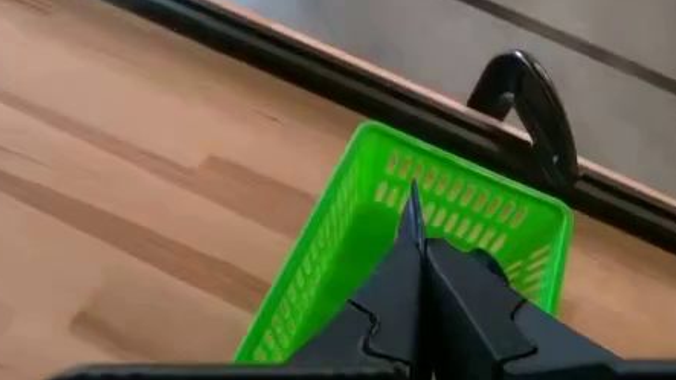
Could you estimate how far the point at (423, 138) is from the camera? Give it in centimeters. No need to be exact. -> 31 centimeters or so.
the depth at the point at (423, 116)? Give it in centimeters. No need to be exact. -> Somewhere near 30 centimeters.
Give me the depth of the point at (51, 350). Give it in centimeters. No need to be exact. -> It's 23 centimeters away.
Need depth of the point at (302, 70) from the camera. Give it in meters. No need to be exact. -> The depth is 0.31 meters.
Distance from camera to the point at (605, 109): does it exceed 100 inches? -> no
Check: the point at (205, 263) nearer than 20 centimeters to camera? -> no
